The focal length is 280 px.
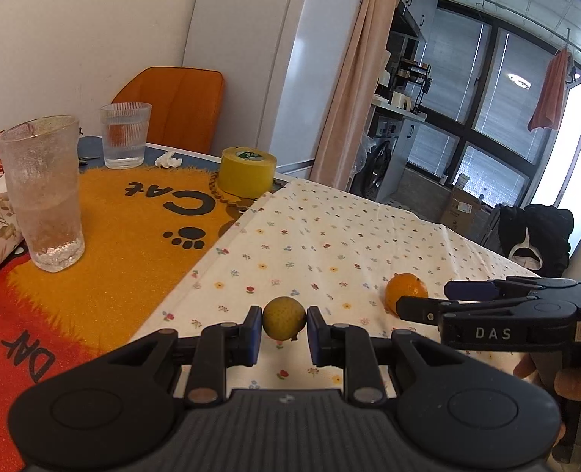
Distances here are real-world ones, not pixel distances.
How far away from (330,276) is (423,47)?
3034 mm

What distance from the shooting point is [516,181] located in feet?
6.647

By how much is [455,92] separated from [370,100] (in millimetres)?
1803

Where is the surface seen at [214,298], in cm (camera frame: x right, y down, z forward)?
(-5.9, 4.8, 21.0)

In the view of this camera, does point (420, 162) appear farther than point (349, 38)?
Yes

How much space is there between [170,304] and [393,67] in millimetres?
2899

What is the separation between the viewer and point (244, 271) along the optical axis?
242 millimetres

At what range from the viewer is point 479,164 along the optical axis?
7.327 feet

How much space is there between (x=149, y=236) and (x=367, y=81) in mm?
1118

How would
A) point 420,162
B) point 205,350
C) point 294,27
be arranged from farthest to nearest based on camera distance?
1. point 420,162
2. point 294,27
3. point 205,350

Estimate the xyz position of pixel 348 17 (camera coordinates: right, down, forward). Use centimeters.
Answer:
(22.2, -83.4, 81.8)

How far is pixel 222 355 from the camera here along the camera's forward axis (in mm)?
79

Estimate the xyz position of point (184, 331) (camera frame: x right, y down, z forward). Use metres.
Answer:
(-0.073, 0.065, 0.177)

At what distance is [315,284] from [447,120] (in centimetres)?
277.5

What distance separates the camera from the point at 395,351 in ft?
0.283

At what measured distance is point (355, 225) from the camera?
1.261 feet

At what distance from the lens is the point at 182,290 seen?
0.675ft

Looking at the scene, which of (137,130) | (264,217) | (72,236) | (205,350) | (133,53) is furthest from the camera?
(133,53)

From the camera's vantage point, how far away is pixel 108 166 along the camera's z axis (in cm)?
37.3

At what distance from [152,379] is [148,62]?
117.7 centimetres

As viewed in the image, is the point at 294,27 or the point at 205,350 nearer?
the point at 205,350

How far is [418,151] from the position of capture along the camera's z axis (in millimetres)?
2558

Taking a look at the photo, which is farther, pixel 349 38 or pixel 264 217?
pixel 349 38
